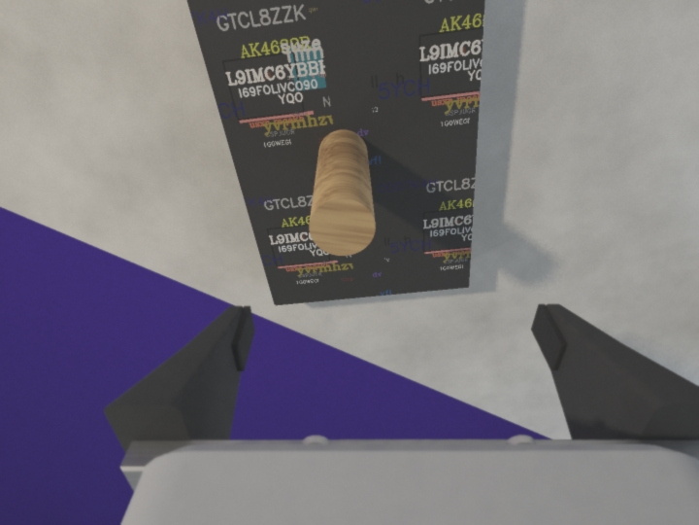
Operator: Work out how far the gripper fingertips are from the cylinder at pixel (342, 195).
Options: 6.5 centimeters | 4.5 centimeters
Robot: 6.5 centimeters
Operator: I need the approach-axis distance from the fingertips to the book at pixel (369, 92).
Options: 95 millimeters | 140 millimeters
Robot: 140 millimeters
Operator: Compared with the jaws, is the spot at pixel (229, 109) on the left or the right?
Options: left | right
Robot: left
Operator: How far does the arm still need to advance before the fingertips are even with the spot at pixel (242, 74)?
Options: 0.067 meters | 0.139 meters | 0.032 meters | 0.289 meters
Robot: 0.139 meters
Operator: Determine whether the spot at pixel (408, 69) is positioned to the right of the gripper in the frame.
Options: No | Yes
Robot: Yes
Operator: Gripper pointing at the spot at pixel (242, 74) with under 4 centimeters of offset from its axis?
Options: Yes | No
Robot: No
